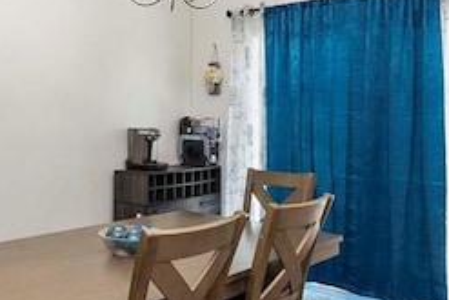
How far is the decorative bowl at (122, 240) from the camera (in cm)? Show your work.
Opposite edges: (98, 231), (145, 231)
Physical size: about 18.8 cm
Size in pixels = 145 - 98 = 47 px
Focal length: about 530 px
Distance = focal length * physical size / size in pixels = 530 * 18.8 / 47 = 212.0 cm
